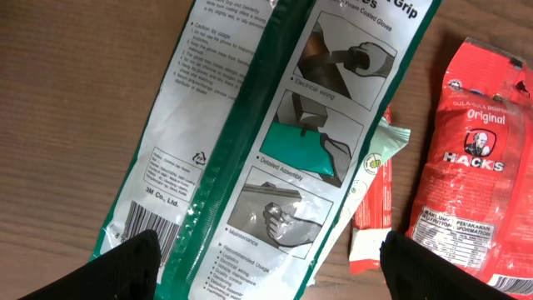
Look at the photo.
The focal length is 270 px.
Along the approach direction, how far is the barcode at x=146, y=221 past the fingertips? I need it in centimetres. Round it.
Approximately 6 centimetres.
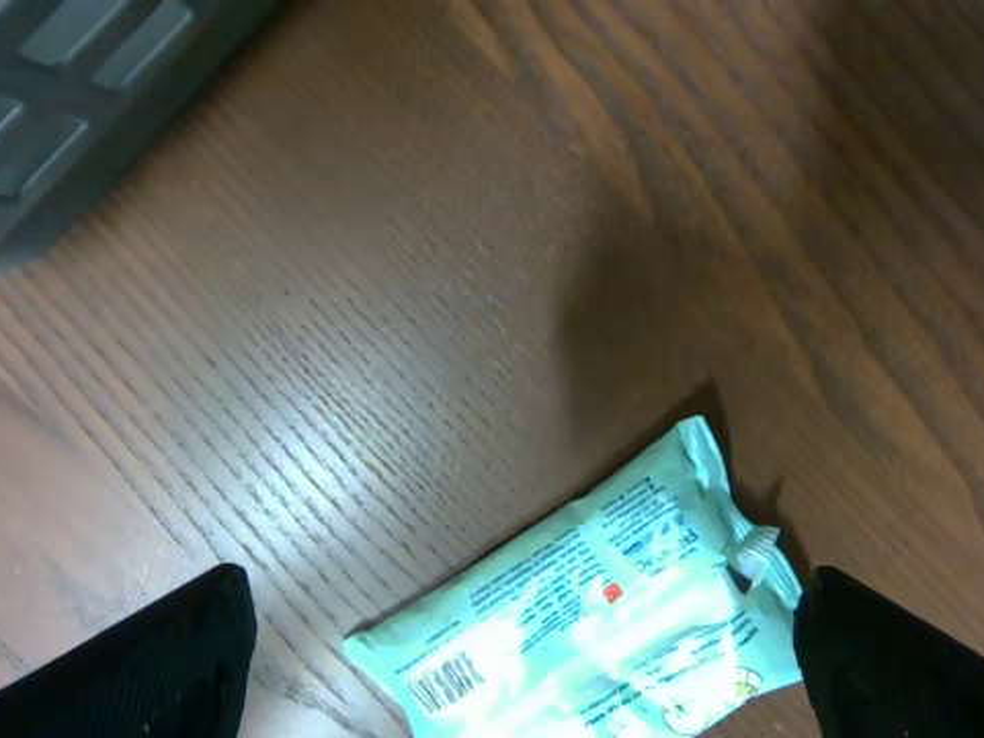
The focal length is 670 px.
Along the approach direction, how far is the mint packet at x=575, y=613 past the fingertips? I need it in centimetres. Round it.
Approximately 7 centimetres.
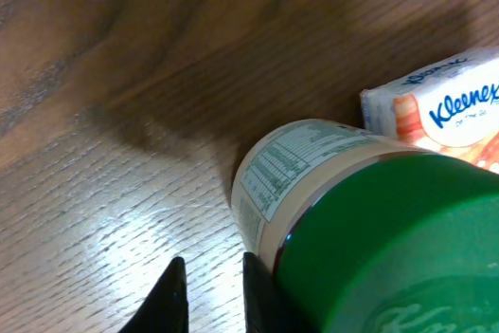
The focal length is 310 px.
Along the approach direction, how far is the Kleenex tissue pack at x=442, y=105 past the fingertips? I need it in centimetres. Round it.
Approximately 3 centimetres.
